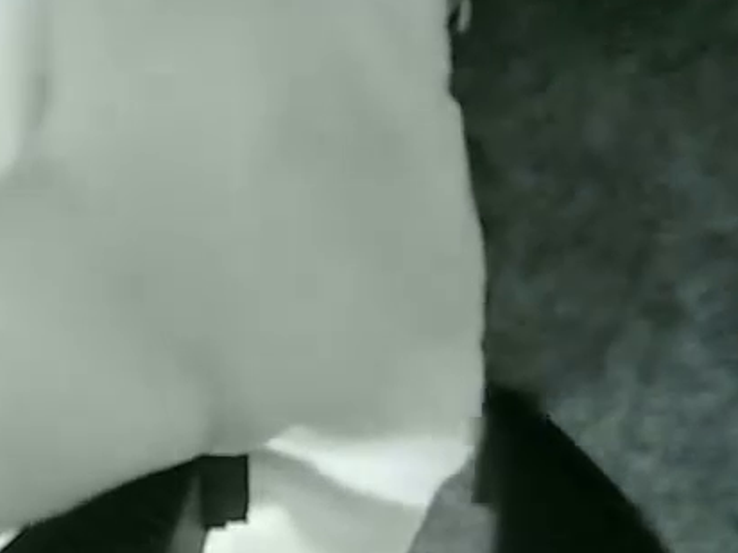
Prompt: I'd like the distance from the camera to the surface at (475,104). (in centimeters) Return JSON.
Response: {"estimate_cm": 10.3}

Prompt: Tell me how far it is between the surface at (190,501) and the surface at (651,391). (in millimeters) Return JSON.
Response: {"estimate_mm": 76}

